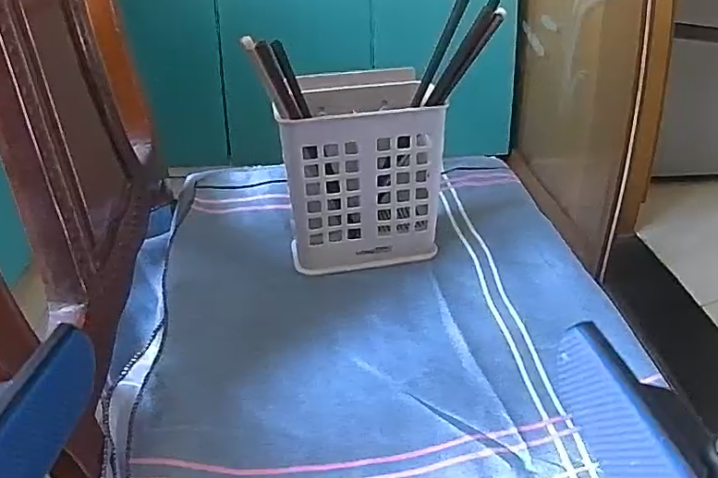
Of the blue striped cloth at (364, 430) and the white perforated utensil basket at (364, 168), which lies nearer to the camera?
The blue striped cloth
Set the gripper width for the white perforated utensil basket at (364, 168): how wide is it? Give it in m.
~0.136 m
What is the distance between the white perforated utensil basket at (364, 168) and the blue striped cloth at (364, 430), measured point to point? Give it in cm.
~21.9 cm
